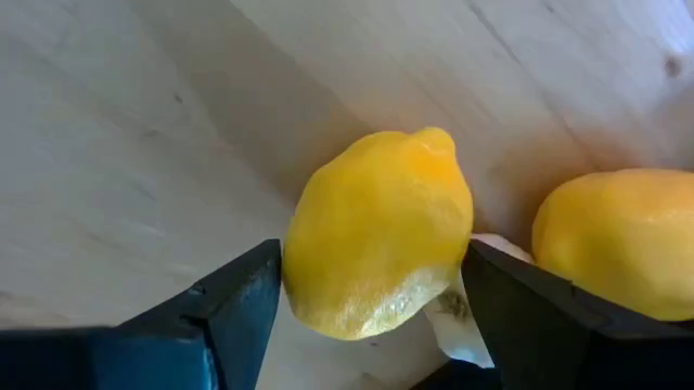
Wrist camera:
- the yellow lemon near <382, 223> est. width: 54 millimeters.
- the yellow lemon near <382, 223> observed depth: 89 millimeters.
